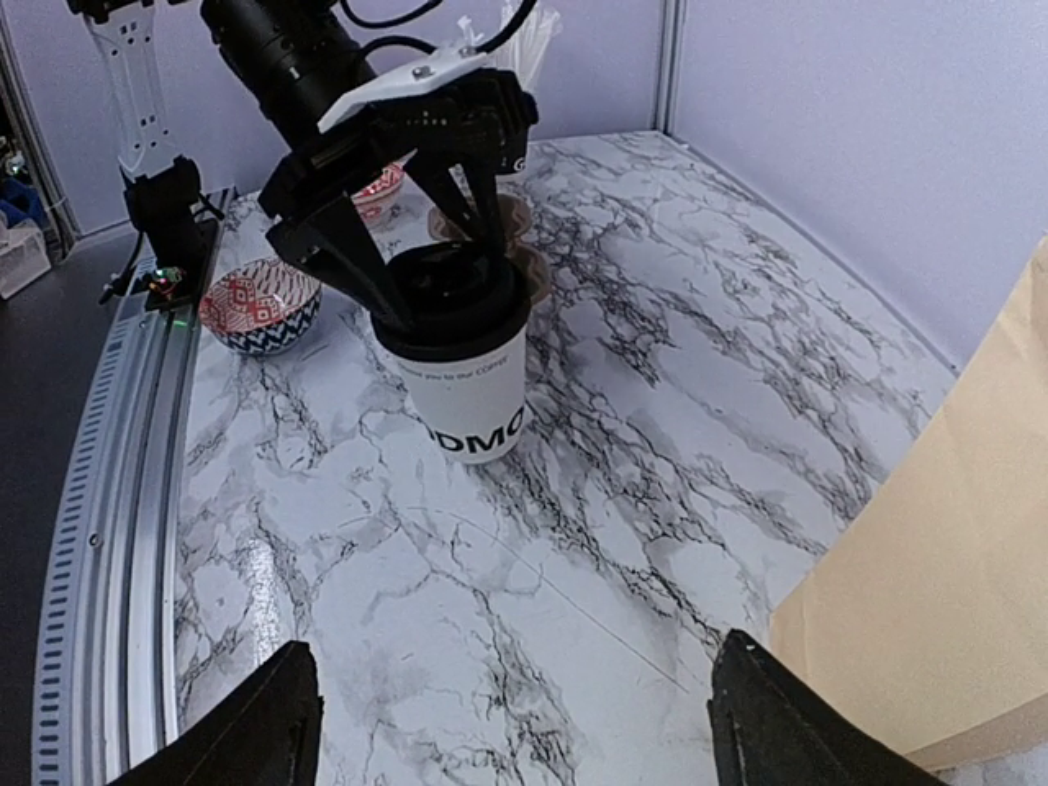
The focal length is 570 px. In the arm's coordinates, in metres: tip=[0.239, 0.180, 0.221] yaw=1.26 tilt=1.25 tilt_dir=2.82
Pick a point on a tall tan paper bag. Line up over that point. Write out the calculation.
Tall tan paper bag: at (914, 629)
Going straight down, the gripper lands at: (510, 785)
Gap right in the picture ~ 0.144 m
Gap up in the picture ~ 0.018 m
Picture right, in the arm's axes = (cos(yaw), sin(yaw)) = (cos(1.26), sin(1.26)) = (0.306, 0.952)
Picture up, in the arm's axes = (-sin(yaw), cos(yaw)) = (-0.952, 0.306)
Move = gap right * picture right + gap up * picture up = 0.144 * (0.306, 0.952) + 0.018 * (-0.952, 0.306) = (0.027, 0.143) m
Goal = tip + move = (0.239, 0.180) + (0.027, 0.143) = (0.266, 0.323) m
Length of the move = sqrt(0.027**2 + 0.143**2) = 0.146 m
Lined up before moving (within 0.02 m)? 0.146 >= 0.02, so no
